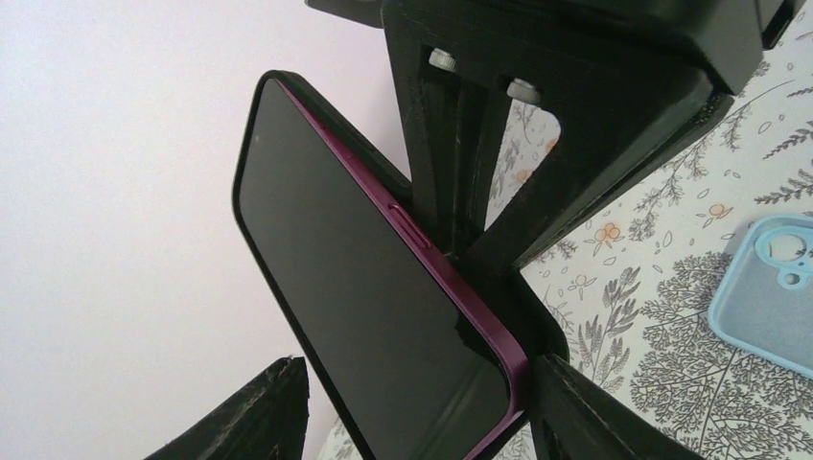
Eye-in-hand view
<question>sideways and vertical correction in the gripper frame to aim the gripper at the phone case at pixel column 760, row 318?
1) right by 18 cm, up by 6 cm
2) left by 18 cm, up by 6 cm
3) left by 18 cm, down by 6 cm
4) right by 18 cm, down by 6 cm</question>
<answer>4</answer>
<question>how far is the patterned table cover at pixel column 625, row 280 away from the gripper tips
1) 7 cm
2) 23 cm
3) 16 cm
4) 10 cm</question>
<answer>2</answer>
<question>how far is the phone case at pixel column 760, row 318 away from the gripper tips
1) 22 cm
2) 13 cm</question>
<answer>1</answer>
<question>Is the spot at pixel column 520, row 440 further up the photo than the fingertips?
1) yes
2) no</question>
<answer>2</answer>
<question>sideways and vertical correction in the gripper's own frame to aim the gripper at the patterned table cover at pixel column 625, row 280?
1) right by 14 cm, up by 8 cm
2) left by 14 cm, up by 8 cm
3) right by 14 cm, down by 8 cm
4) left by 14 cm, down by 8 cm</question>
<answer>3</answer>
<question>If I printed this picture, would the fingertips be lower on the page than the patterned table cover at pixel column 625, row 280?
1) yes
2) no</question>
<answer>1</answer>
